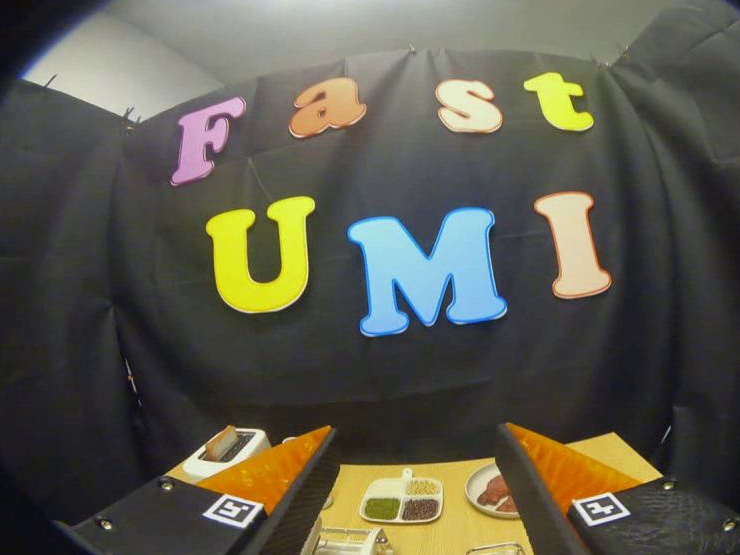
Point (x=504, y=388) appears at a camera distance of six hundred seventy-eight millimetres.
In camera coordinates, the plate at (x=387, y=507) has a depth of four hundred sixty-two millimetres.
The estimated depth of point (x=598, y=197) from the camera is six hundred sixty-four millimetres.
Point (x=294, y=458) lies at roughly one hundred six millimetres from the camera.
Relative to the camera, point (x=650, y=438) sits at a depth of five hundred sixty-nine millimetres.
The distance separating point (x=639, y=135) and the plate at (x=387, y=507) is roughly one thousand two hundred twenty-five millimetres.
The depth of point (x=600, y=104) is six hundred sixty-two millimetres.
